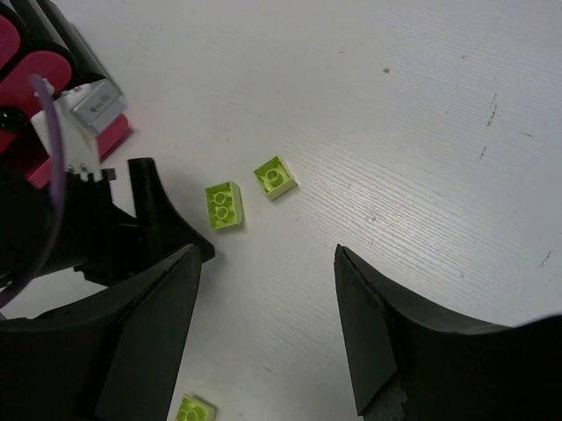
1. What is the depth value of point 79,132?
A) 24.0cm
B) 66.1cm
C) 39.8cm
A)
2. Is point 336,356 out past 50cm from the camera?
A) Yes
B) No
B)
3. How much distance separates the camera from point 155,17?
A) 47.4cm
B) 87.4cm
A)
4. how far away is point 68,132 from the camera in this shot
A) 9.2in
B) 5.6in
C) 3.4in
A)
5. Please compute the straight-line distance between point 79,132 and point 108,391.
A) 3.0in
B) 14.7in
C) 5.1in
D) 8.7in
D)
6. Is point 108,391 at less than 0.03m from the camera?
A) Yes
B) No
B)
